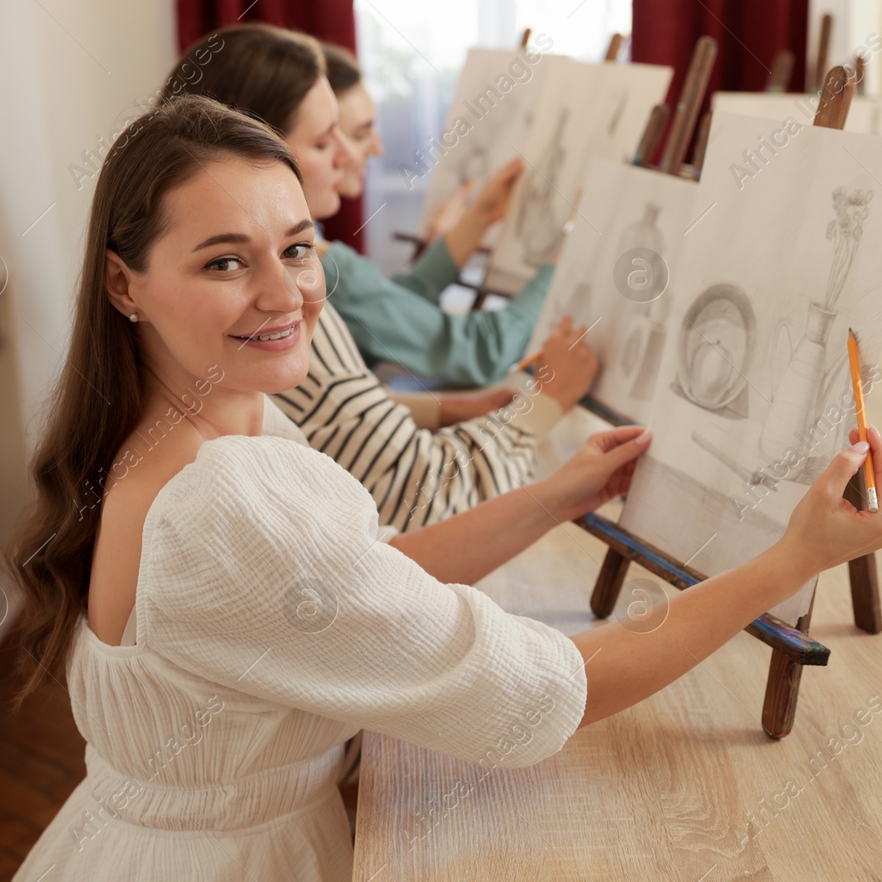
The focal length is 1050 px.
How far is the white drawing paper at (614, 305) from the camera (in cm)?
138.3
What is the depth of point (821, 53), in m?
2.576
